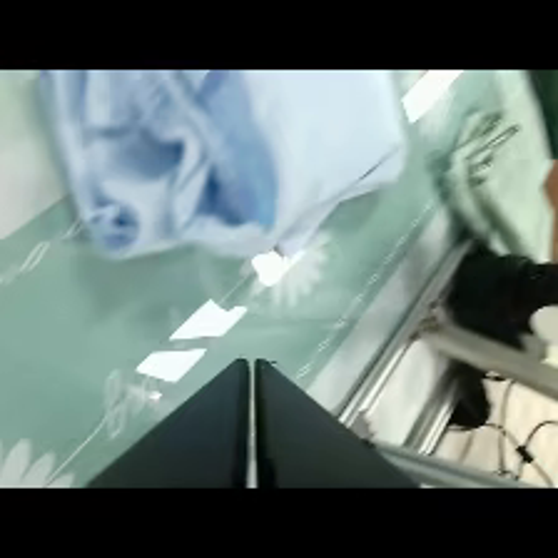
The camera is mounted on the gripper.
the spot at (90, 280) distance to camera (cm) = 37.3
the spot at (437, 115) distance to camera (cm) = 70.9
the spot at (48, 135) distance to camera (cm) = 35.0
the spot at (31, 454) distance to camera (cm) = 34.7
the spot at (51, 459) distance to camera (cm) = 35.7
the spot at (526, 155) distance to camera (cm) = 92.3
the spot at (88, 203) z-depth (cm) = 37.1
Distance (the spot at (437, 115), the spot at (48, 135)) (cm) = 50.3
